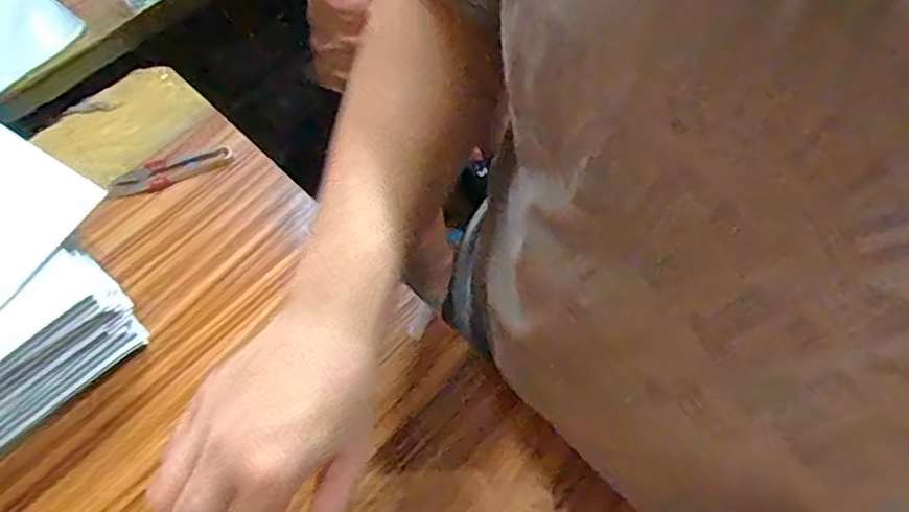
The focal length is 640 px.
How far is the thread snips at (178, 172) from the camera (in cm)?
55.7
